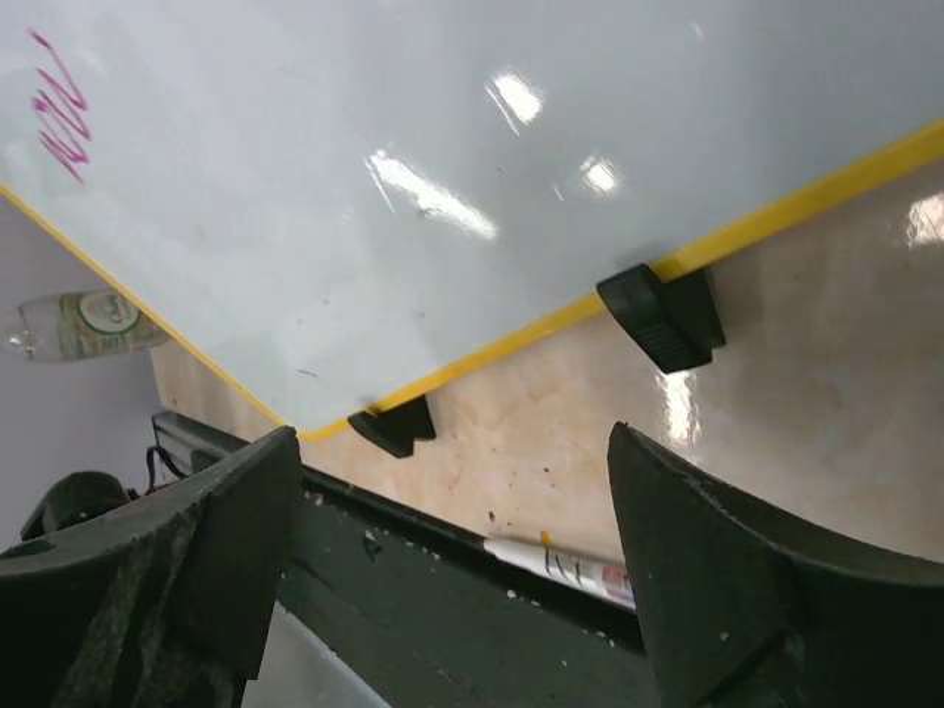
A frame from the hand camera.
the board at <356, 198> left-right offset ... 3 cm left
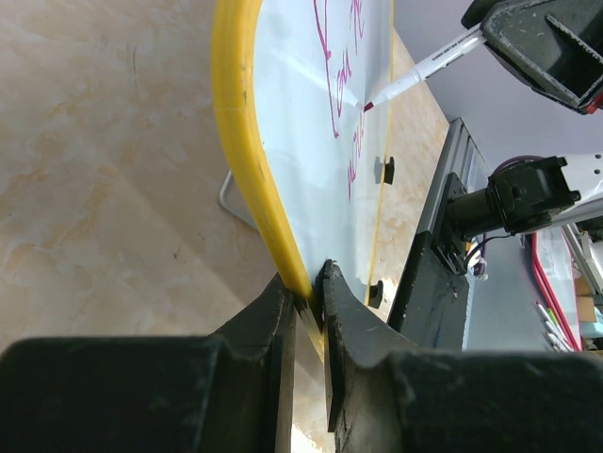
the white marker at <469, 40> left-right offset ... 9 cm right
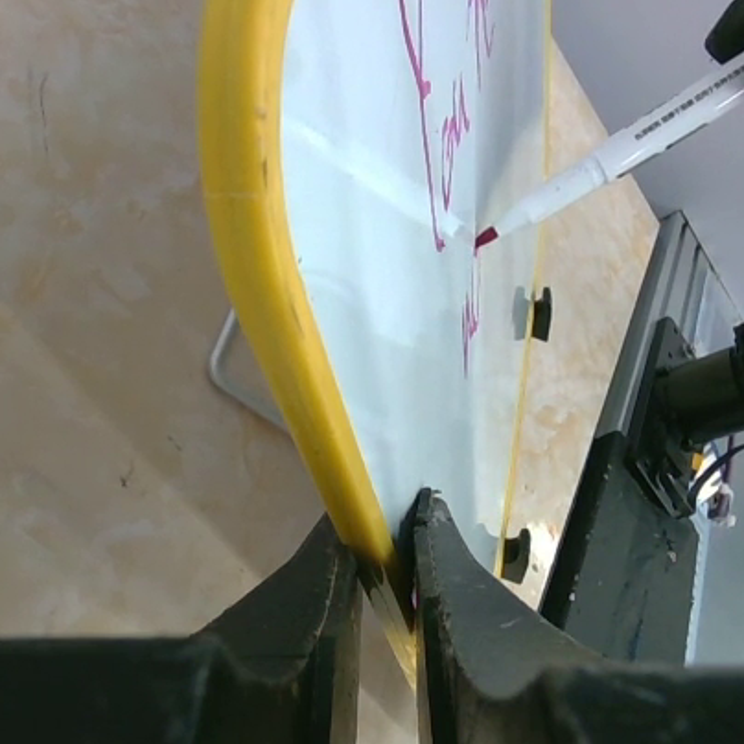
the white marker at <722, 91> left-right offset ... 8 cm right
